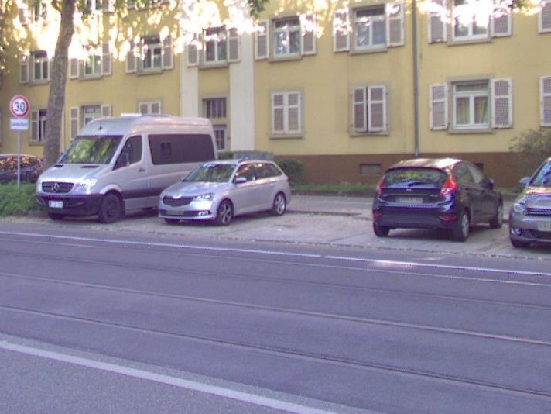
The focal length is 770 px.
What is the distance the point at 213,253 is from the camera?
11889mm

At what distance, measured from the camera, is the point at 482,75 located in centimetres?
2719

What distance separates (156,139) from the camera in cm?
1966

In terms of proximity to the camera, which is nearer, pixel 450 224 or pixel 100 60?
pixel 450 224

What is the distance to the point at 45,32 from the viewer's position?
36.5 meters

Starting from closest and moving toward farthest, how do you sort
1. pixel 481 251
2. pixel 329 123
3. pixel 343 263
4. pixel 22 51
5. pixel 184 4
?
pixel 343 263
pixel 481 251
pixel 329 123
pixel 184 4
pixel 22 51

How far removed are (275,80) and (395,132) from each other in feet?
17.2

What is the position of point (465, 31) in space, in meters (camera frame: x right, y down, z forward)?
(6.38, -5.89, 27.83)

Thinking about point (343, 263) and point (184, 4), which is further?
point (184, 4)

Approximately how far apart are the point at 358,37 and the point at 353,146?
393 cm

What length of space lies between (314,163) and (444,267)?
1947 centimetres

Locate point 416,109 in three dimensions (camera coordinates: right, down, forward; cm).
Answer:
(481, -335, 2824)

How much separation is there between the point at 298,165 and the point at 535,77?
822 centimetres

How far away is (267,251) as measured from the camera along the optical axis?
12.5 m

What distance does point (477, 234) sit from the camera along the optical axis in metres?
16.3

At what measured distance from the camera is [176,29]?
108 ft

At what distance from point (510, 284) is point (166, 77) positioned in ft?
84.7

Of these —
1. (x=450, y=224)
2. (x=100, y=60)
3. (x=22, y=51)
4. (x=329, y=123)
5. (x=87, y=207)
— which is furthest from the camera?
(x=22, y=51)

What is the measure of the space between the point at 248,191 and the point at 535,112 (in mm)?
12323

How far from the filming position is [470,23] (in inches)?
1082

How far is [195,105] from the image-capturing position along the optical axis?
32452 millimetres

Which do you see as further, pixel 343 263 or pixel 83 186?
pixel 83 186

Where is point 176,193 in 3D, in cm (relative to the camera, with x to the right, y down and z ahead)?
(-227, -29, 1759)
